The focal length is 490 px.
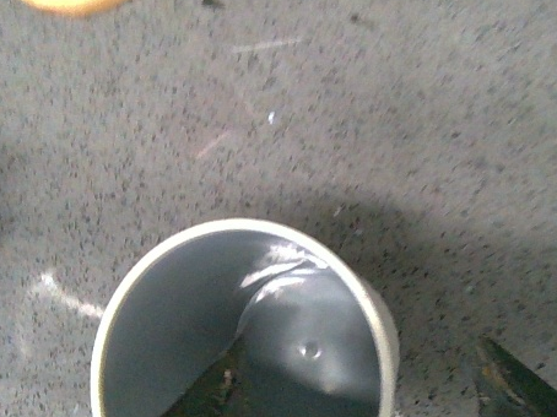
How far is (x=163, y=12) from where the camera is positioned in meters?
0.27

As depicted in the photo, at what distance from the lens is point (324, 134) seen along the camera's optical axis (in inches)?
9.10

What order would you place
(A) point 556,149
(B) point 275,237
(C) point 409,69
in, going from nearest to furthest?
1. (B) point 275,237
2. (A) point 556,149
3. (C) point 409,69

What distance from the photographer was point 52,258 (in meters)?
0.26

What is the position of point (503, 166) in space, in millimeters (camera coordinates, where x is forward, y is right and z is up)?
(204, 97, 18)

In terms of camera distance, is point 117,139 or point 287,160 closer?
point 287,160

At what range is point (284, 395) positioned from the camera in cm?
20.6

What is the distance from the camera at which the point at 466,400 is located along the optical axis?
0.620ft

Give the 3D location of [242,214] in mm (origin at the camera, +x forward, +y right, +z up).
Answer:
(234, -17, -3)

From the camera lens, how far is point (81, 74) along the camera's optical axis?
0.914 ft

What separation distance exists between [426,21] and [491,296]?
13.0cm

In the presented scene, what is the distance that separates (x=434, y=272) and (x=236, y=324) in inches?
3.49

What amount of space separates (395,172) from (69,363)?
18.3cm

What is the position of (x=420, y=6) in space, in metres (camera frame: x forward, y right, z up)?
(0.231, 0.067, 0.095)

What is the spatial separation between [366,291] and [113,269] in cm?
16.5

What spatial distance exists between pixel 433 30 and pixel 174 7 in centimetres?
13.6

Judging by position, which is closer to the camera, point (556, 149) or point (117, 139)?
point (556, 149)

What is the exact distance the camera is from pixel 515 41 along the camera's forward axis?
0.21m

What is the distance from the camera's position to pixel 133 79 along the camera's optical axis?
0.27 meters

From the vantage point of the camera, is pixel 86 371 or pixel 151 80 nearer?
pixel 86 371

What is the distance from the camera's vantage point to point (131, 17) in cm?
27.7

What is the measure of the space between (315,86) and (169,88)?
0.08 metres

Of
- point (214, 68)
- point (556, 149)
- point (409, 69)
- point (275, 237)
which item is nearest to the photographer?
point (275, 237)
